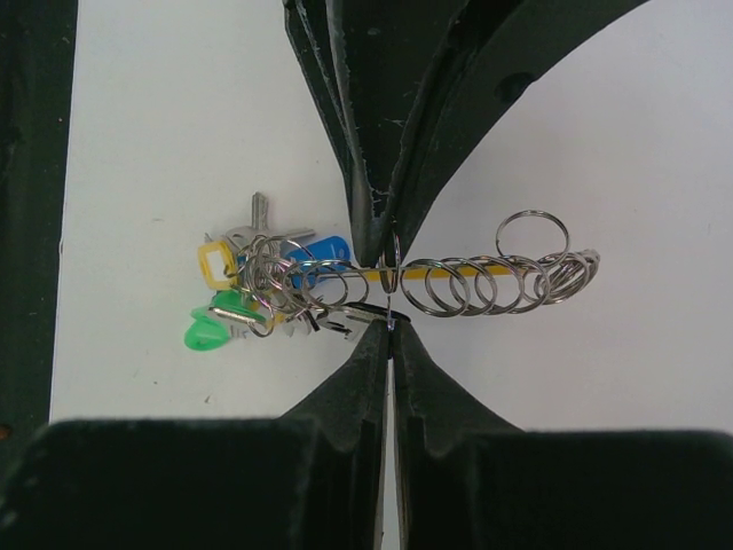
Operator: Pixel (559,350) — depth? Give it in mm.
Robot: 372 mm
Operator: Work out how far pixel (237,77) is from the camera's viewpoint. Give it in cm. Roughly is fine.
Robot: 27 cm
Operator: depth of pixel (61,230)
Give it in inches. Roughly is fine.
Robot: 9 in
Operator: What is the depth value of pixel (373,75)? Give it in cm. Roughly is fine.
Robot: 9 cm
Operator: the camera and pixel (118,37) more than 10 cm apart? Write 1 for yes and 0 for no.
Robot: 1
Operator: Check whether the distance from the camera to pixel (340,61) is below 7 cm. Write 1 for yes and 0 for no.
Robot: 0
